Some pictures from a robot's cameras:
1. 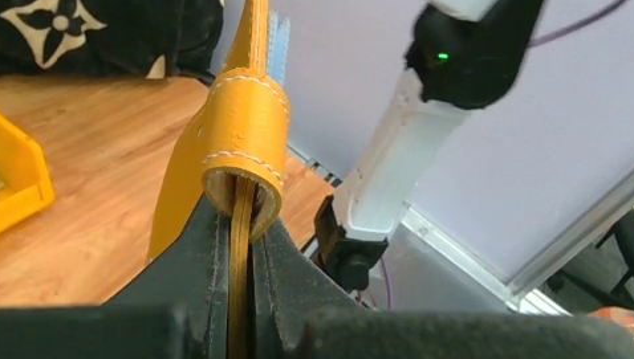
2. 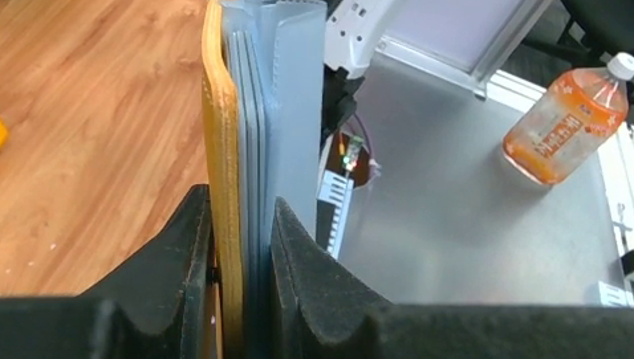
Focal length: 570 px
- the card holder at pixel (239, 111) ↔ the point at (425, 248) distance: 626 millimetres.
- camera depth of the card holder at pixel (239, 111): 113 millimetres.
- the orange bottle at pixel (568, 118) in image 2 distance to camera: 769 millimetres.
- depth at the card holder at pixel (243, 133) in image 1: 107 millimetres.
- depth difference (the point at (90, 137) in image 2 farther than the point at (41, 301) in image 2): 598 millimetres.
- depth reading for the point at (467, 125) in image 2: 890 millimetres.
